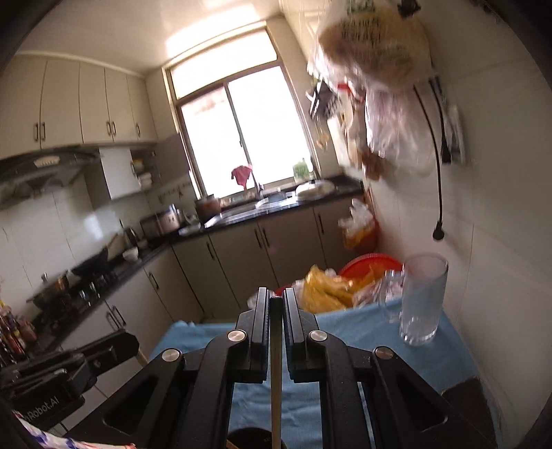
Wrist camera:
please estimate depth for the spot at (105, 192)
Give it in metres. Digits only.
1.23
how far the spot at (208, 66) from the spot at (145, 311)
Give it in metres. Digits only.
2.28
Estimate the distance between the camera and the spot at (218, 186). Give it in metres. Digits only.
2.02
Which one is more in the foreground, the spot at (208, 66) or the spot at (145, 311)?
spot at (145, 311)
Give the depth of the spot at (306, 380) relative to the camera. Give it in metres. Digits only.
0.07
